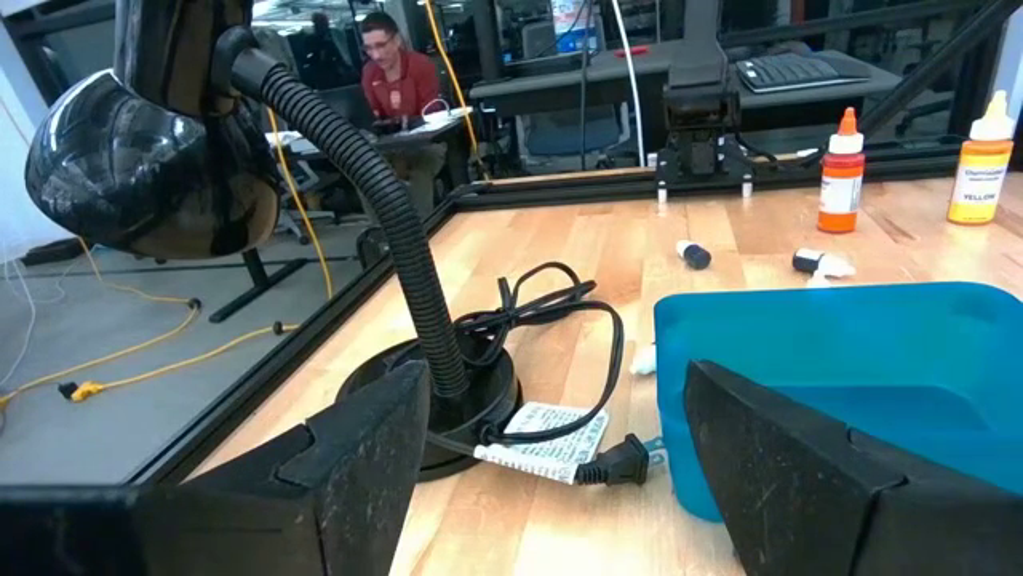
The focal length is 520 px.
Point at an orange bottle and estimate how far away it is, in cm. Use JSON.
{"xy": [843, 159], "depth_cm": 50.1}
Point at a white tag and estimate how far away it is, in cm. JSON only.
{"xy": [552, 458], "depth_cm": 28.3}
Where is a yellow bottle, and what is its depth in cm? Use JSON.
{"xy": [985, 154], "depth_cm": 47.1}
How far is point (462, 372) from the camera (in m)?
0.320
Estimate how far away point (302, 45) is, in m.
2.908
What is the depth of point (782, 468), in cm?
7.5
